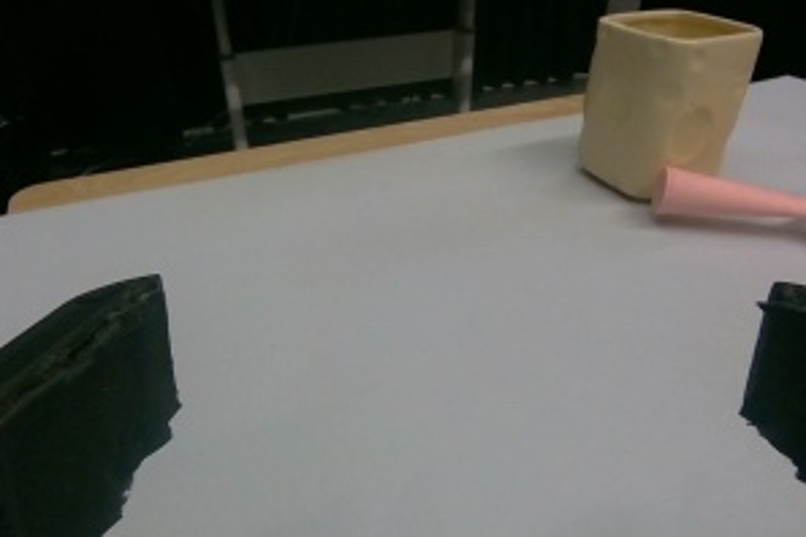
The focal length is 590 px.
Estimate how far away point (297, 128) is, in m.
2.128
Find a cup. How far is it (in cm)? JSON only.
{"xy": [674, 55], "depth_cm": 35.5}
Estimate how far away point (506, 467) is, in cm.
23.3
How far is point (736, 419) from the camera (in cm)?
25.2
